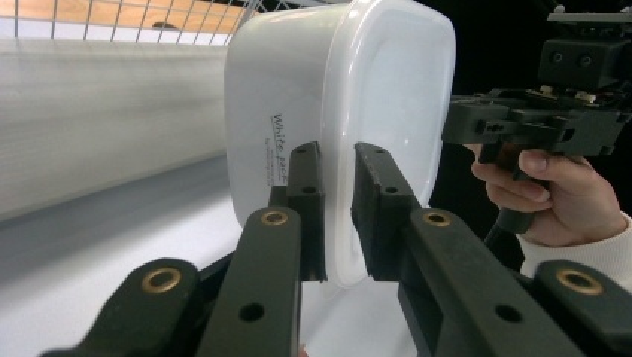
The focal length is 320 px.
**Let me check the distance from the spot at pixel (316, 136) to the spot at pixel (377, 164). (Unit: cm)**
4.1 centimeters

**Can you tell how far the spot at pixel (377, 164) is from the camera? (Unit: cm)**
9.6 centimeters

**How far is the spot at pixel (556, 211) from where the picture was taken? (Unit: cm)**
26.2 centimeters

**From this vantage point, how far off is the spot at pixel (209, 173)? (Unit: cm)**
33.1 centimeters

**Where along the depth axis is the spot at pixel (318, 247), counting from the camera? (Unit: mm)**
84 millimeters

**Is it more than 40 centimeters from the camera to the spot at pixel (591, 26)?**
No

